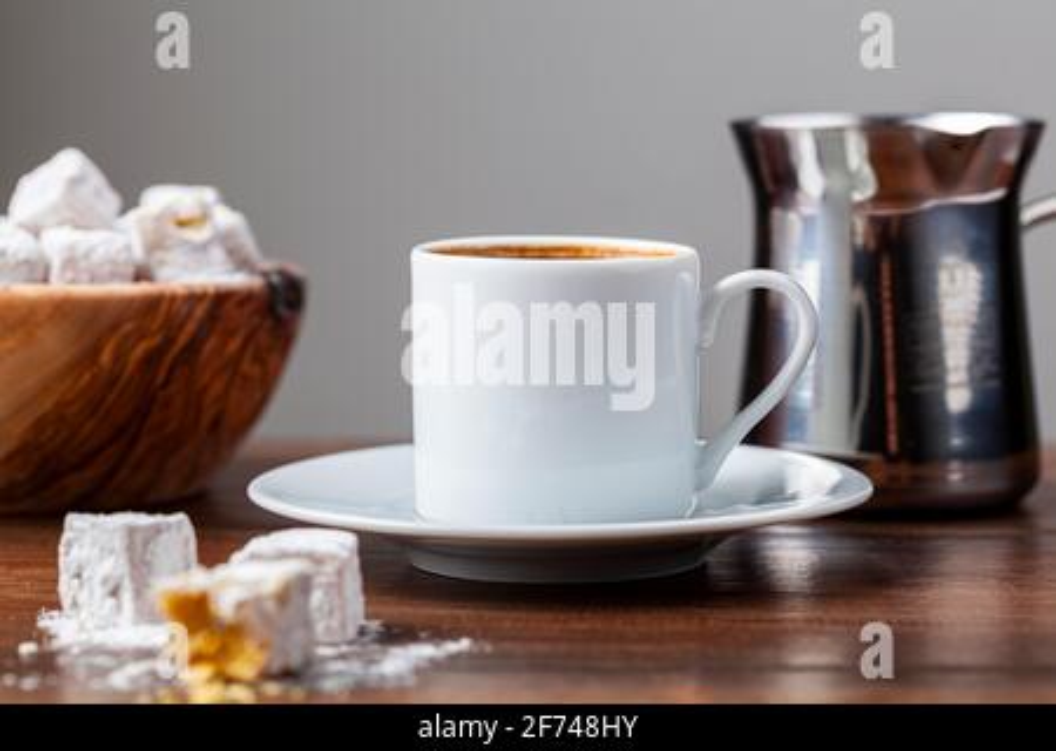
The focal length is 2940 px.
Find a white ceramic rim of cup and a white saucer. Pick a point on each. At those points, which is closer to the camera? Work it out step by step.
White ceramic rim of cup: at (554, 242), depth ≈ 61.3 cm
White saucer: at (554, 547), depth ≈ 55.6 cm
Depths: 55.6 < 61.3
Closer to the camera: white saucer
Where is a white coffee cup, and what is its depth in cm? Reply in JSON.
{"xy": [569, 379], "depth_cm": 56.3}
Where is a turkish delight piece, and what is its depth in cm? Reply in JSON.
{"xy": [242, 618], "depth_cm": 49.4}
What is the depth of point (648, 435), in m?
0.570
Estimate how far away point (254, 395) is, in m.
0.675
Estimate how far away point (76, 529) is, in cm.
54.6
